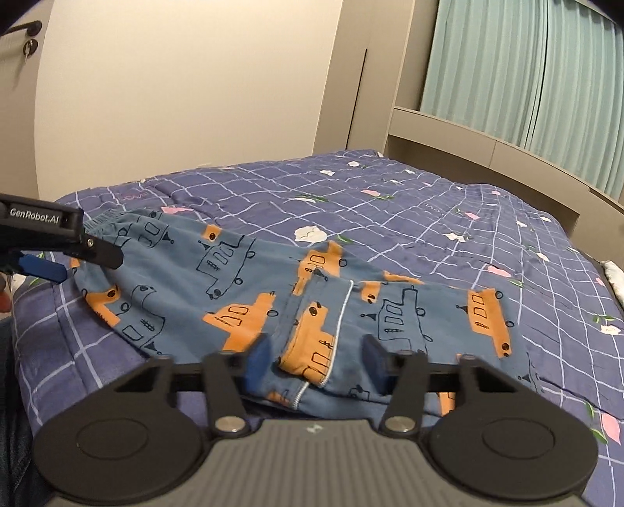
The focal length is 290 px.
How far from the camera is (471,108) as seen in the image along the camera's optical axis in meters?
1.72

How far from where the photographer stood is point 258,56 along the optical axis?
4.267ft

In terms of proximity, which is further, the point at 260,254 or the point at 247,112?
the point at 247,112

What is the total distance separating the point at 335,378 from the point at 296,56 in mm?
1969

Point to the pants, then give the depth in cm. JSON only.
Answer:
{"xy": [218, 273], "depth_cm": 27.2}

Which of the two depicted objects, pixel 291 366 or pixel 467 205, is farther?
pixel 467 205

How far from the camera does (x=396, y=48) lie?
1454 millimetres

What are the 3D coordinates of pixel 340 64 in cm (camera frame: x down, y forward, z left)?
(-149.0, 170.8, -18.1)

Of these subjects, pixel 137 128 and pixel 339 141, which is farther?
pixel 339 141

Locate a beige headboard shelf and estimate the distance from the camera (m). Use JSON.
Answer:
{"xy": [488, 152], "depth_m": 1.431}

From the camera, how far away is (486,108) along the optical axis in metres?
1.65

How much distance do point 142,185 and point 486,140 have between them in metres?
1.78

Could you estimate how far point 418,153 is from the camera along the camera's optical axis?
72.89 inches

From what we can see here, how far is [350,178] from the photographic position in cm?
75.9

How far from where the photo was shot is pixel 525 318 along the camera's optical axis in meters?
0.27

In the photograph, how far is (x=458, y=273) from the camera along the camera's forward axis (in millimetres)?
350

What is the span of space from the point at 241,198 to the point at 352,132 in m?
1.69

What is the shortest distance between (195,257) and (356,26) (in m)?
2.17

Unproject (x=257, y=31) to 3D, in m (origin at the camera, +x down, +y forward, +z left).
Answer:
(-1.334, 1.186, 0.327)
